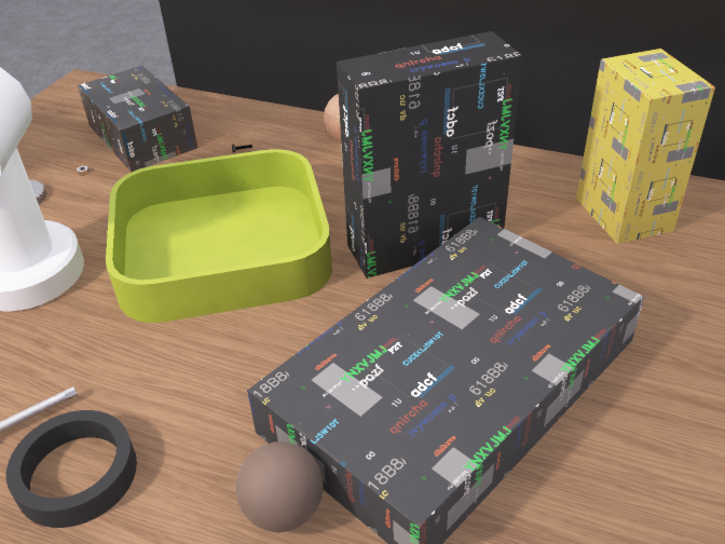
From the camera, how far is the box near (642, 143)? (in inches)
About 30.1 inches
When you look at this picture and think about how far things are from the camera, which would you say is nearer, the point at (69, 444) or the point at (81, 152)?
The point at (69, 444)
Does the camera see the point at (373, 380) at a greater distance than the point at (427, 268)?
No
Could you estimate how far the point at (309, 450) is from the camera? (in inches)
About 23.7 inches
